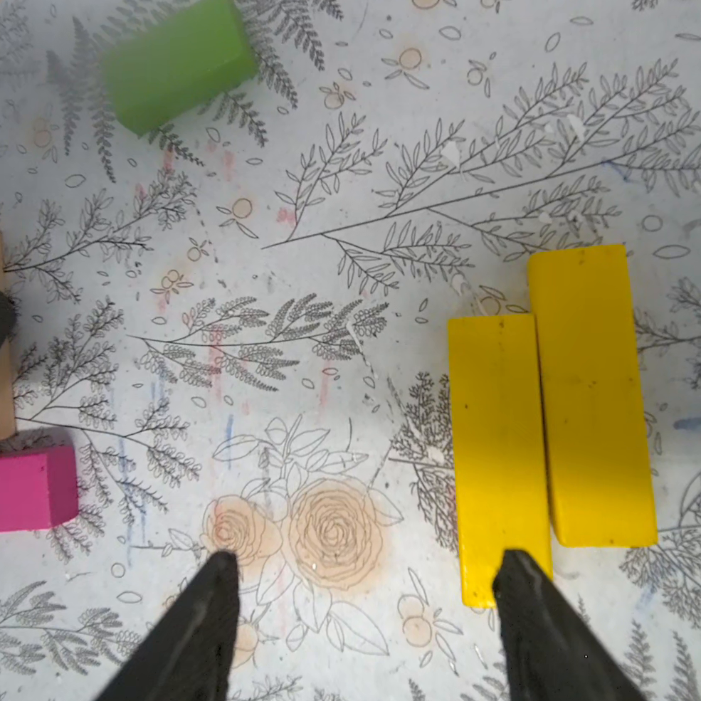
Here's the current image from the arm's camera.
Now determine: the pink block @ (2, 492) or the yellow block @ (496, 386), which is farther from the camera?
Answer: The pink block.
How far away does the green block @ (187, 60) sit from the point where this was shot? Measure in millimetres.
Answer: 195 mm.
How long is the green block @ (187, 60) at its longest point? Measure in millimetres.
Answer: 63 mm.
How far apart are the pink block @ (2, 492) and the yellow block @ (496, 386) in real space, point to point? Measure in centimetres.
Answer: 20.2 cm.
